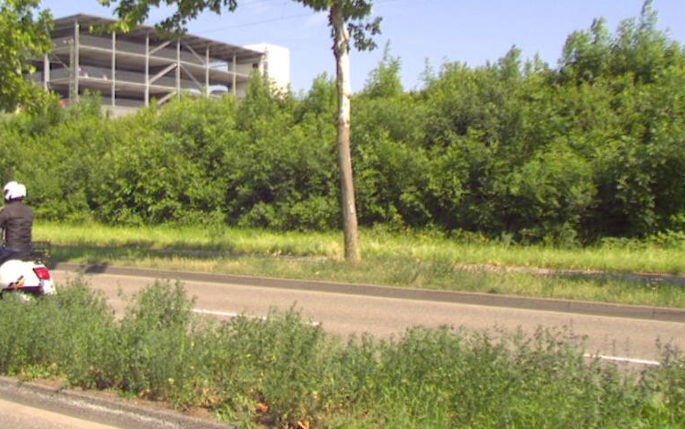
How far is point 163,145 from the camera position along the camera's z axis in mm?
34158

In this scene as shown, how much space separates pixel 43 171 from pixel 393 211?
19.8m

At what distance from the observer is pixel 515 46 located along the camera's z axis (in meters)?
32.5

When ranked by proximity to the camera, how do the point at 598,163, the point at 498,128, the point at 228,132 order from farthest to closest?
the point at 228,132
the point at 498,128
the point at 598,163

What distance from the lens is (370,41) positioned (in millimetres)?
19738

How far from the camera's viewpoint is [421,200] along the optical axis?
26.9 meters

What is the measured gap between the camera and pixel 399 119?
31.0 metres

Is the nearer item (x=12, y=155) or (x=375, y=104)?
(x=375, y=104)

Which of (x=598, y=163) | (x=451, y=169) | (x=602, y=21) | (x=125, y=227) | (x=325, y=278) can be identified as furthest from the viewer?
(x=125, y=227)

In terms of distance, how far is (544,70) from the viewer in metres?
31.8

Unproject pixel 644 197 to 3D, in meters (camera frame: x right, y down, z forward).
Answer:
(7.20, -0.43, 23.38)

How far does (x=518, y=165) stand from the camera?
27.1m

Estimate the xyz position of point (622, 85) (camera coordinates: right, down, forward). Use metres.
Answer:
(8.60, -3.99, 29.87)

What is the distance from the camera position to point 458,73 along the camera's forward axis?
36090 mm

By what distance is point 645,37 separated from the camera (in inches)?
1214

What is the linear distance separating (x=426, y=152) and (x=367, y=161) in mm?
1895

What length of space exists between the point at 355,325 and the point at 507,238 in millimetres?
14340

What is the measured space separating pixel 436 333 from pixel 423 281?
3666mm

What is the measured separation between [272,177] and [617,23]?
1256 cm

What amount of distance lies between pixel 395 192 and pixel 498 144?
3381 mm

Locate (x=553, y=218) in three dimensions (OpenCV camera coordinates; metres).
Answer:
(5.42, 0.08, 24.89)

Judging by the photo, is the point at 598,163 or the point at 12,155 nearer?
the point at 598,163
